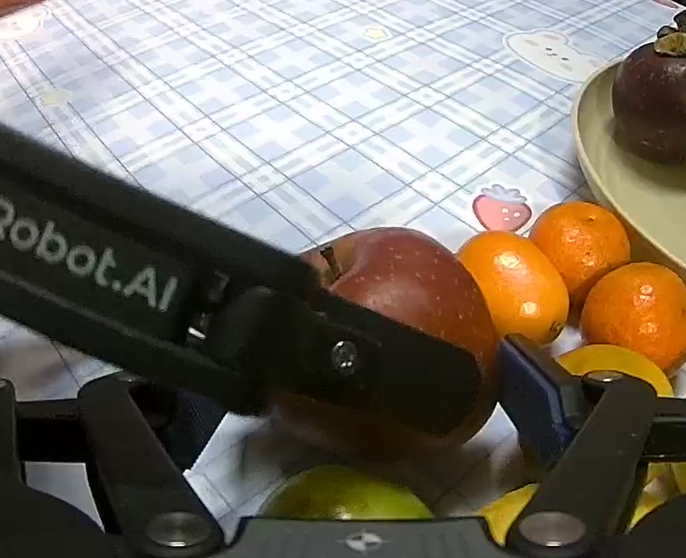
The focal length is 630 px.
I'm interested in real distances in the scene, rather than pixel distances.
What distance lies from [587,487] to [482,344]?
0.210ft

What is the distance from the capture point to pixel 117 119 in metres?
0.295

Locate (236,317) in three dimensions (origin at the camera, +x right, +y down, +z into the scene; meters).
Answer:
(-0.014, 0.005, 0.081)

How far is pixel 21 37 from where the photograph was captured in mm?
367

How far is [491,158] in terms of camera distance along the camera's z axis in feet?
0.894

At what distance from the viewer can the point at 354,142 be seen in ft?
0.918

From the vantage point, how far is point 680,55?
0.774 ft

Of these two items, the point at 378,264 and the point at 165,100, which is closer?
the point at 378,264

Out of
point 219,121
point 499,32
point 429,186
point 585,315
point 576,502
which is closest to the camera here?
point 576,502

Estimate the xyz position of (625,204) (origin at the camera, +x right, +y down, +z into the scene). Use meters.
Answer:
(0.116, -0.028, 0.243)

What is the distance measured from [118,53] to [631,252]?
29.9 cm

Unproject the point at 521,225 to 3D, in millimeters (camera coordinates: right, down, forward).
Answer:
(70, -20, 243)

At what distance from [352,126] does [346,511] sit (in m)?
0.204

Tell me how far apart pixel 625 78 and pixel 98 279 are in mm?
251

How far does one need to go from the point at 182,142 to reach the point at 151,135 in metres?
0.018

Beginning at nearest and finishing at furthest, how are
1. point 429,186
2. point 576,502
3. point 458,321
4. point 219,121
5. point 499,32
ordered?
point 576,502, point 458,321, point 429,186, point 219,121, point 499,32

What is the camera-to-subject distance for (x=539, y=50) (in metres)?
0.343

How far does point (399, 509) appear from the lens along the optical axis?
12.3cm

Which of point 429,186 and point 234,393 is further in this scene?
point 429,186

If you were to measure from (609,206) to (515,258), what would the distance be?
0.058m

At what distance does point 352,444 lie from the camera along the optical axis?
137 mm

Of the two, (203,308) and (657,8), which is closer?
(203,308)

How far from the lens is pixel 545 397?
0.341 ft
